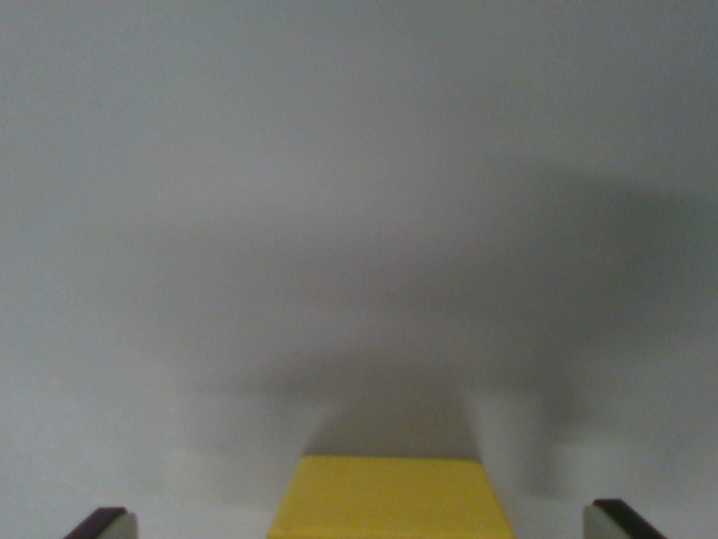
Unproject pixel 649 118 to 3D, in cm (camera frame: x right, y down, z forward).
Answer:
(6.5, -3.6, 15.8)

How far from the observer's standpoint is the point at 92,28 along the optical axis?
15.9 cm

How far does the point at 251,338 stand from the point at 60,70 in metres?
0.076

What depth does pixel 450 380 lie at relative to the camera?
164mm

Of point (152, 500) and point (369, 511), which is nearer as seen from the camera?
point (369, 511)

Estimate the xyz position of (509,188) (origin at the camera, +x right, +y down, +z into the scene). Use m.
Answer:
(0.034, -0.021, 0.160)

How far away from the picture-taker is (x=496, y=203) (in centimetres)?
16.0

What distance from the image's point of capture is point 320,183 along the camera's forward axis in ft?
0.528

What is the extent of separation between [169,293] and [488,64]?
9.2 centimetres

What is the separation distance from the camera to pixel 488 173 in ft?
0.525

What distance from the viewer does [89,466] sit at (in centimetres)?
16.8

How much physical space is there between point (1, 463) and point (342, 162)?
110 mm

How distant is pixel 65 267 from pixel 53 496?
56 mm

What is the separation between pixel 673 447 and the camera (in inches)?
6.47

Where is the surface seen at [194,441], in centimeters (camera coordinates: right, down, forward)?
(-4.1, 4.0, 16.7)

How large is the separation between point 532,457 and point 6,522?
0.424ft

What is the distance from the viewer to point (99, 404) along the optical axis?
16.6 cm

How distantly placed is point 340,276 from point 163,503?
2.76 inches

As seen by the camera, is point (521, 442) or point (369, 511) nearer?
point (369, 511)

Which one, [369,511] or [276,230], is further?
[276,230]

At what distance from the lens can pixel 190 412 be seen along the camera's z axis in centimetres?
16.6
